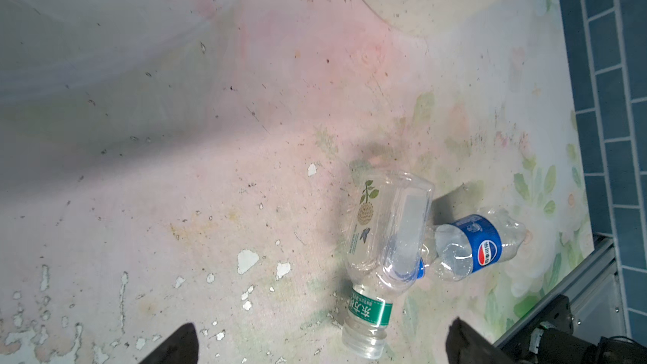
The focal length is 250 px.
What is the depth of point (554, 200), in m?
0.445
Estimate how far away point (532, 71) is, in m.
0.416
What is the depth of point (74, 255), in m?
0.178
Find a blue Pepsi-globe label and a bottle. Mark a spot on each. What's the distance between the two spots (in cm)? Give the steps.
Blue Pepsi-globe label: at (480, 233), depth ~ 28.1 cm
Bottle: at (390, 214), depth ~ 23.1 cm
Difference in the image plane ~ 11.7 cm
Depth difference = 28.1 - 23.1 = 5.0 cm
Distance = sqrt(difference in the image plane**2 + depth difference**2) = sqrt(11.7**2 + 5.0**2) = 12.7 cm
